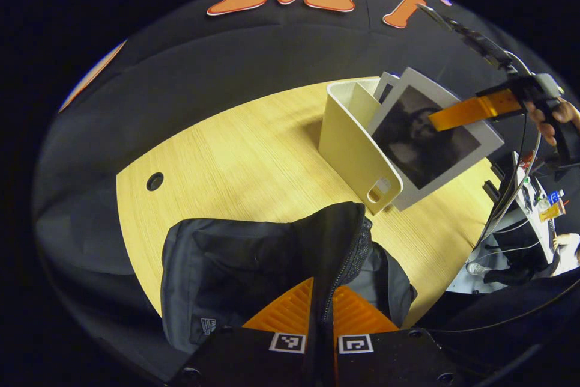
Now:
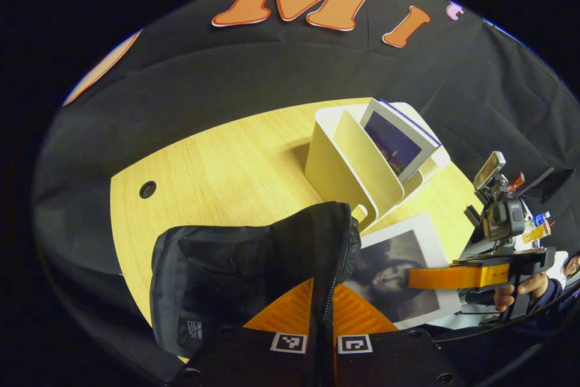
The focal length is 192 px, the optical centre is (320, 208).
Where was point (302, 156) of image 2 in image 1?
[314, 134]
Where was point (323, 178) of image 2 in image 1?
[340, 154]
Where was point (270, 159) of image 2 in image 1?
[281, 139]
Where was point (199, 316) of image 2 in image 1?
[213, 313]
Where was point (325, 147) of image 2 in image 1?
[340, 123]
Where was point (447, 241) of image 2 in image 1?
[468, 218]
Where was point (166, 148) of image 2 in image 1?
[170, 139]
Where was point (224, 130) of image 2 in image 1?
[230, 115]
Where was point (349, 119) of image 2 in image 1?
[362, 93]
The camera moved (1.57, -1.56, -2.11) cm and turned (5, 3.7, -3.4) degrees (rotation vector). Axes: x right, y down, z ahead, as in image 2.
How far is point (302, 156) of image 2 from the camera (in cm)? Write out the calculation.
Same point in image 1: (314, 134)
Lens distortion: too large to triangulate
Depth by eye ≈ 49.5 cm
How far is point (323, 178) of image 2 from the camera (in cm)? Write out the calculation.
Same point in image 1: (340, 154)
Lens distortion: too large to triangulate
Depth by eye ≈ 39.4 cm
